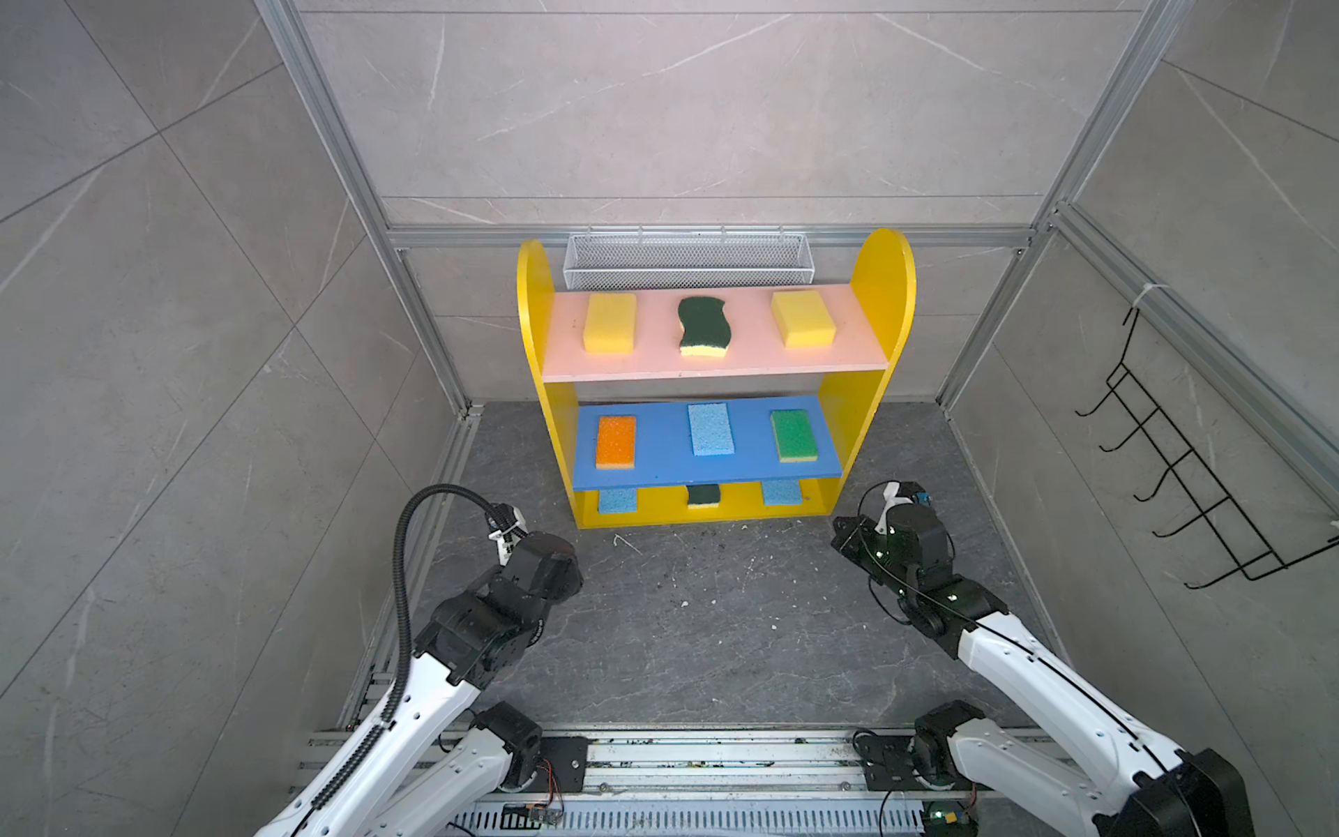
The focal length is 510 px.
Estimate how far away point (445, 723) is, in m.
0.470
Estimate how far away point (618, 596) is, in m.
0.925
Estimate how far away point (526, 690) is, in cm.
82.3
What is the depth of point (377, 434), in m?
0.941
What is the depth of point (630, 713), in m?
0.799
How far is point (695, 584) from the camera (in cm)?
93.6
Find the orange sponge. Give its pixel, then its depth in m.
(616, 436), 0.956 m
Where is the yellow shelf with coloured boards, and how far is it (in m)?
(724, 404), 1.006 m
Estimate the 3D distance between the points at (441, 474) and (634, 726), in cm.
70.1
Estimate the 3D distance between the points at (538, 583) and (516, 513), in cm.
15.3
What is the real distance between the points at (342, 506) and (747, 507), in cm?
71.9
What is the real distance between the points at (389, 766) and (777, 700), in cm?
57.1
